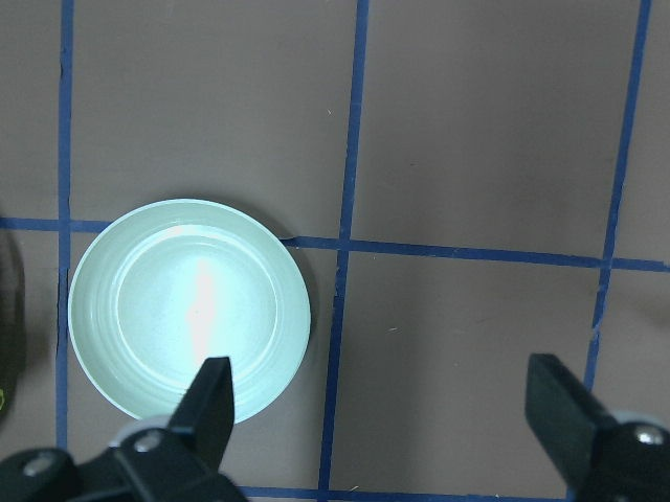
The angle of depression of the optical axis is 82 degrees.
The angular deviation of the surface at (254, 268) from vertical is 78 degrees.
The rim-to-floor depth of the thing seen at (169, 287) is 1.9 cm.
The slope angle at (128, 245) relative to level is 26 degrees.
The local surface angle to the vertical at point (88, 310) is 59 degrees.
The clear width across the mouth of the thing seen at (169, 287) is 18.8 cm.
